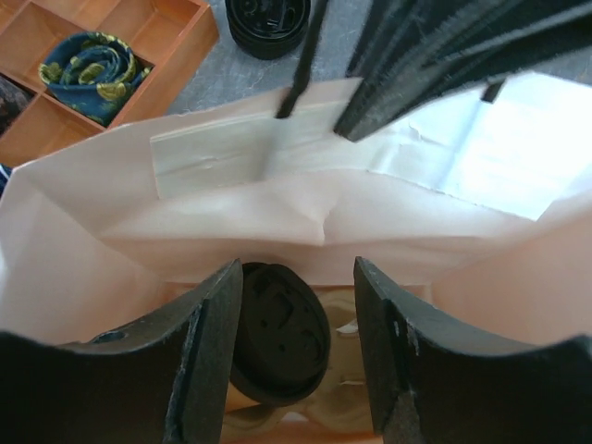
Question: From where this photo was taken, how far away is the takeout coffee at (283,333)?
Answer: ~21 centimeters

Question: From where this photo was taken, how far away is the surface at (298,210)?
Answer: ~16 centimeters

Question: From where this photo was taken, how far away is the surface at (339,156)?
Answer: ~14 centimeters

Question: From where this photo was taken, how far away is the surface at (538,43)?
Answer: ~10 centimeters

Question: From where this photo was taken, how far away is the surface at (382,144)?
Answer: ~14 centimeters

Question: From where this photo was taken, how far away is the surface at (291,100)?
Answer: ~11 centimeters

